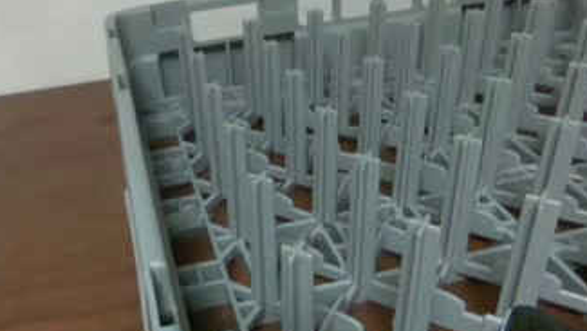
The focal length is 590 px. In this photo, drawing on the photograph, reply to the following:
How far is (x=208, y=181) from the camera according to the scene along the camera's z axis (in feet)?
1.333

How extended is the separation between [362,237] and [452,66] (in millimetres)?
159

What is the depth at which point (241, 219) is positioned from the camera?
352mm

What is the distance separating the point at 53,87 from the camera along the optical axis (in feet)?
1.886

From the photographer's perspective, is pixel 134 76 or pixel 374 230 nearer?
pixel 374 230

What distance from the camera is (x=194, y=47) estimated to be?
0.498 m

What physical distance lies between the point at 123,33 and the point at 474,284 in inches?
12.46

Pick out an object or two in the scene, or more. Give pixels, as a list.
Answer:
- dishwasher rack (407,221)

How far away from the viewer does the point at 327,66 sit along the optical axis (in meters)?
0.513

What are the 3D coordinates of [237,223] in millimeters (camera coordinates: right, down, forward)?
(-35, 35, 356)

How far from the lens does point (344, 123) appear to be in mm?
479

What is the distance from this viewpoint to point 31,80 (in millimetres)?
563

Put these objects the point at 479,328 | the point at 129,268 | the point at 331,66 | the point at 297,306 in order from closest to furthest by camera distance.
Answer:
1. the point at 479,328
2. the point at 297,306
3. the point at 129,268
4. the point at 331,66

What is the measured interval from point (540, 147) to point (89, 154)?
34.1 cm

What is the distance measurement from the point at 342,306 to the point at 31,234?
0.709 ft

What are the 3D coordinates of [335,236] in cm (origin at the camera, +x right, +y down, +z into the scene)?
(2.3, 4.1, 35.6)

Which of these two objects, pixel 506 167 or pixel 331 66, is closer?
pixel 506 167

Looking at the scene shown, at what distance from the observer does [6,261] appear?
357mm
